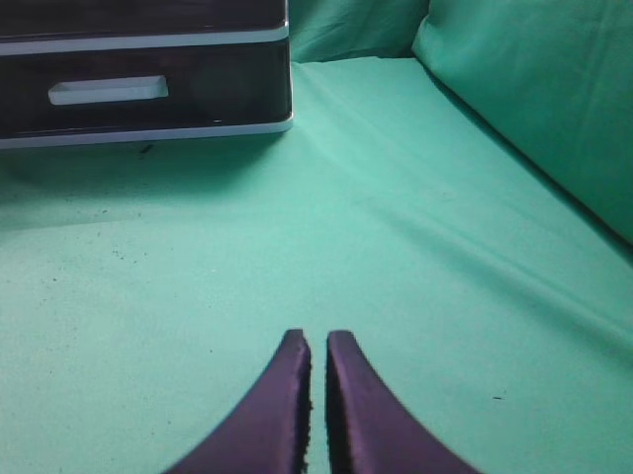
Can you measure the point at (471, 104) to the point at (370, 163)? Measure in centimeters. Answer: about 13.0 cm
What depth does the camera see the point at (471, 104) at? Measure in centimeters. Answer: about 43.3 cm
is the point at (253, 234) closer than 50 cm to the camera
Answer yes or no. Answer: yes
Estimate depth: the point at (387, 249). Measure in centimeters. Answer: about 29.3 cm
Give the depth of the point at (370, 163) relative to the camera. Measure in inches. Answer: about 14.5 in
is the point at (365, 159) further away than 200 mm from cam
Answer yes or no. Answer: yes
